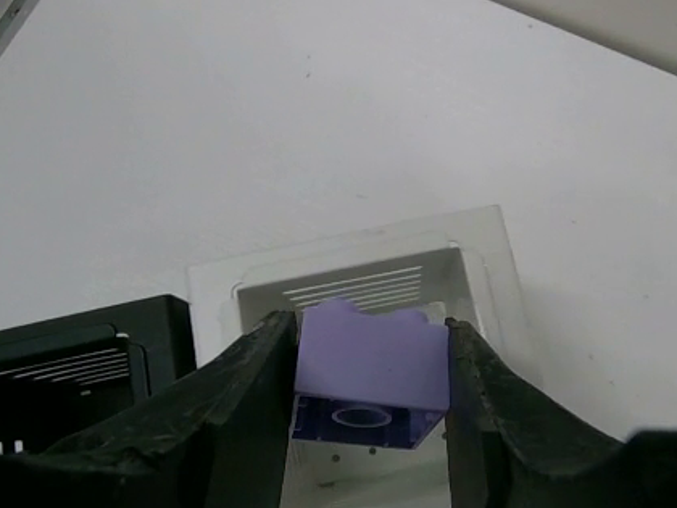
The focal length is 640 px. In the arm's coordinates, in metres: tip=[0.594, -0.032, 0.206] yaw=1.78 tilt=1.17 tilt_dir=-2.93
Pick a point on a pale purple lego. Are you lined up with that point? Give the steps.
Pale purple lego: at (363, 365)
Spot straight below the gripper: (369, 331)
Offset right in the image ≈ 0.000 m
Offset up in the image ≈ -0.011 m
Image right, in the arm's axes = (cos(yaw), sin(yaw)) = (cos(1.78), sin(1.78)) = (-0.208, 0.978)
Image up, in the arm's axes = (-sin(yaw), cos(yaw)) = (-0.978, -0.208)
Move = offset right * image right + offset up * image up = 0.000 * (-0.208, 0.978) + (-0.011) * (-0.978, -0.208) = (0.011, 0.002) m
New position = tip + move = (0.594, -0.032) + (0.011, 0.002) = (0.605, -0.030) m
Length of the move = sqrt(0.011^2 + 0.002^2) = 0.011 m
Lined up (within 0.02 m)? 0.011 < 0.02, so yes
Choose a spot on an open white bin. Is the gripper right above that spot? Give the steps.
Open white bin: at (477, 252)
Spot straight below the gripper: (369, 331)
Offset right in the image ≈ 0.033 m
Offset up in the image ≈ 0.036 m
Image right, in the arm's axes = (cos(yaw), sin(yaw)) = (cos(1.78), sin(1.78)) = (-0.208, 0.978)
Image up, in the arm's axes = (-sin(yaw), cos(yaw)) = (-0.978, -0.208)
Move = offset right * image right + offset up * image up = 0.033 * (-0.208, 0.978) + 0.036 * (-0.978, -0.208) = (-0.042, 0.025) m
New position = tip + move = (0.594, -0.032) + (-0.042, 0.025) = (0.552, -0.007) m
Length of the move = sqrt((-0.042)^2 + 0.025^2) = 0.049 m
Lined up (within 0.02 m)? 0.049 >= 0.02, so no
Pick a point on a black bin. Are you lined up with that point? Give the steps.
Black bin: at (33, 360)
Spot straight below the gripper: (369, 331)
Offset right in the image ≈ -0.115 m
Offset up in the image ≈ 0.000 m
Image right, in the arm's axes = (cos(yaw), sin(yaw)) = (cos(1.78), sin(1.78)) = (-0.208, 0.978)
Image up, in the arm's axes = (-sin(yaw), cos(yaw)) = (-0.978, -0.208)
Move = offset right * image right + offset up * image up = -0.115 * (-0.208, 0.978) + 0.000 * (-0.978, -0.208) = (0.024, -0.112) m
New position = tip + move = (0.594, -0.032) + (0.024, -0.112) = (0.618, -0.144) m
Length of the move = sqrt(0.024^2 + (-0.112)^2) = 0.115 m
Lined up (within 0.02 m)? 0.115 >= 0.02, so no
